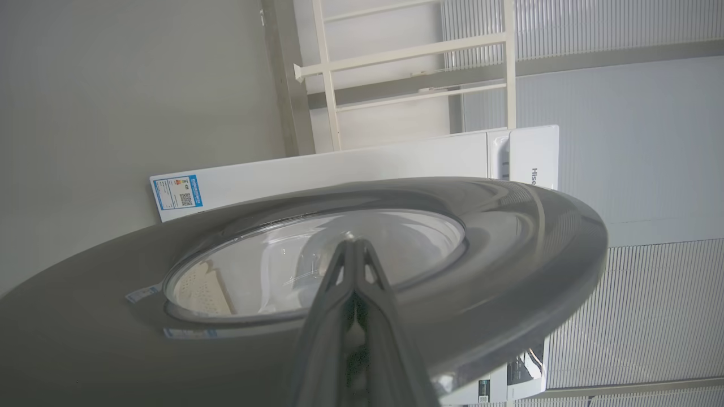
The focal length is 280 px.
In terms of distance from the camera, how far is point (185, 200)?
0.56m

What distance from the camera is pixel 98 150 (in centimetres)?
45.9

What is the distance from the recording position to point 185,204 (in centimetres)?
56.2

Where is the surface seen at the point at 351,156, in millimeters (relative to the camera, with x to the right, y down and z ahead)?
(-19, -71, 481)

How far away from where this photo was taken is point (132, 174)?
522mm

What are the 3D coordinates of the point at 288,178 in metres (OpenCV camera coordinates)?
(-0.138, -0.035, 0.511)

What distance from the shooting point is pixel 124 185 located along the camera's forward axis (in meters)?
0.50

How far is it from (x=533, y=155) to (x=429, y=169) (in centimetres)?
16.9

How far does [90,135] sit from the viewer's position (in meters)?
0.45

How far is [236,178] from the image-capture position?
530mm

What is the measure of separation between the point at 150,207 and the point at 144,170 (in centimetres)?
7.8

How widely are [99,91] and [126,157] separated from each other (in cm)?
12.3

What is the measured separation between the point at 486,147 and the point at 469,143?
0.03 meters

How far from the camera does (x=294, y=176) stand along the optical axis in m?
0.51
